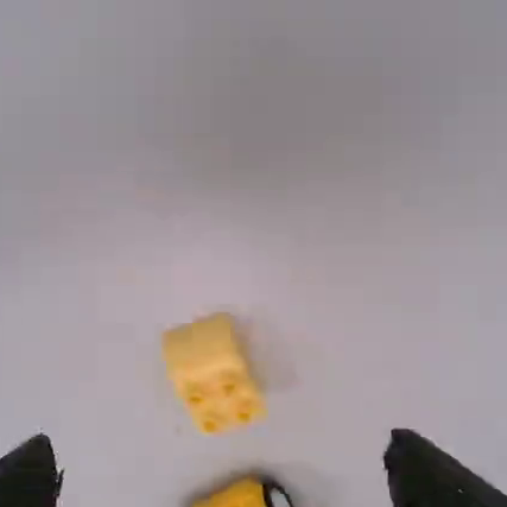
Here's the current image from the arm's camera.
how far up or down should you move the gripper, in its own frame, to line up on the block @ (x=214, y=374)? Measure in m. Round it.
0.05 m down
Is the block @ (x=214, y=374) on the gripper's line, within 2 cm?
nope
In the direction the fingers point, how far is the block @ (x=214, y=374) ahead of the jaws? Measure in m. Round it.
0.09 m
